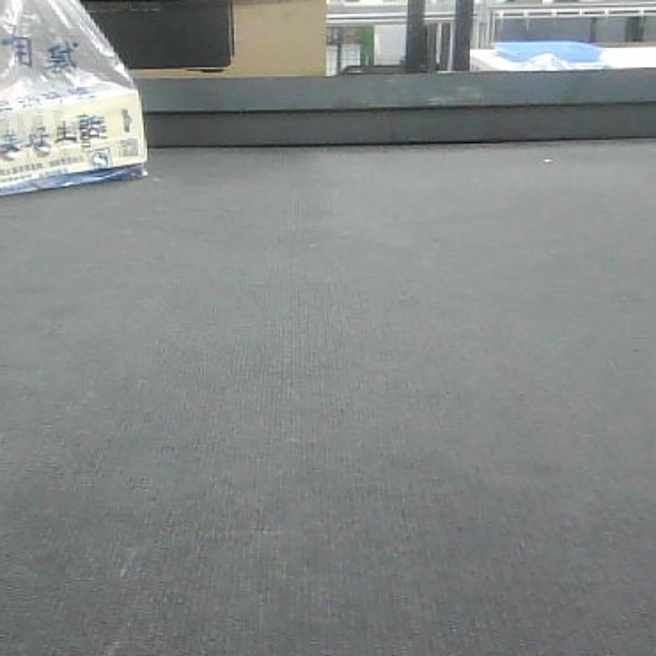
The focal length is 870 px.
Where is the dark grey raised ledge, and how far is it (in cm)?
(509, 103), 100.9 cm
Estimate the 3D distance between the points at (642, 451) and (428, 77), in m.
0.729
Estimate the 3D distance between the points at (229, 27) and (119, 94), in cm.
23.2
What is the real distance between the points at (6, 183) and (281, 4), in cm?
40.6
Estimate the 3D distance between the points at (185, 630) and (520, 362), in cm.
25.9
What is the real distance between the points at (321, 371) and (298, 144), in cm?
63.7
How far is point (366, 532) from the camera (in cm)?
32.4
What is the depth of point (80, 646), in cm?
27.1
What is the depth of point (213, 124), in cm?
103.8
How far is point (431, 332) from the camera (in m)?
0.509
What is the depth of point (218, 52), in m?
1.041
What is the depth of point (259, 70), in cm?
104.1
